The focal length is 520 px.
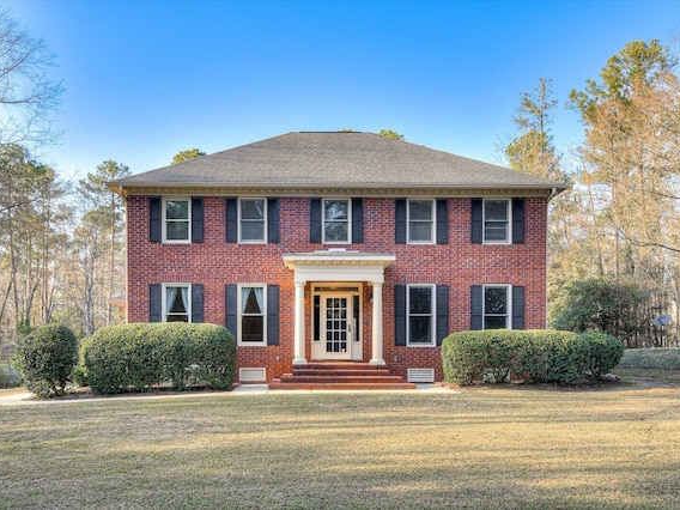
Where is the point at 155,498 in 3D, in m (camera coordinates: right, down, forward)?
(-1.68, 2.21, 4.71)

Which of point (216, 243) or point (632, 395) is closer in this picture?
point (632, 395)

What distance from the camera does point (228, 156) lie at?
15.5m

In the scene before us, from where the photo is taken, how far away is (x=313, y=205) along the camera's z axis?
14.2m

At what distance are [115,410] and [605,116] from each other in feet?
77.0

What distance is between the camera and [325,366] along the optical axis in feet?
43.5

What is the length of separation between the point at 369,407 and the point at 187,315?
6489mm

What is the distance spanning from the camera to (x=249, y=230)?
14184 mm

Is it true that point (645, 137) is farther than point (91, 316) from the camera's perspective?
No

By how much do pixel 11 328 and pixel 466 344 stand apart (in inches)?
1083

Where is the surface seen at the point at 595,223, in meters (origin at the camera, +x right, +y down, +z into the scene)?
(12.13, -1.51, 24.68)

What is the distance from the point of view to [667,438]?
7.06 meters

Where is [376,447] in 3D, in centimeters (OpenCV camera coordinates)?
(47, 245, 662)

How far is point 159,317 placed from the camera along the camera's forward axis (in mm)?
13798

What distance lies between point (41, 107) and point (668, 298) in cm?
2403

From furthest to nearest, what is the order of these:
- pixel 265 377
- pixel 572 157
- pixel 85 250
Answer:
pixel 85 250 > pixel 572 157 > pixel 265 377

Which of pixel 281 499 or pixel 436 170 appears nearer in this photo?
pixel 281 499

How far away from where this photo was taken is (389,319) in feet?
46.5

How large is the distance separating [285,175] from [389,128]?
710 inches

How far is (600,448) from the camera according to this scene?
6511mm

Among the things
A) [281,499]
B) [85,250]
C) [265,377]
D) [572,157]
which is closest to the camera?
[281,499]

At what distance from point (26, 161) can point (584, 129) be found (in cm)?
2400

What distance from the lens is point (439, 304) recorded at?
46.3ft
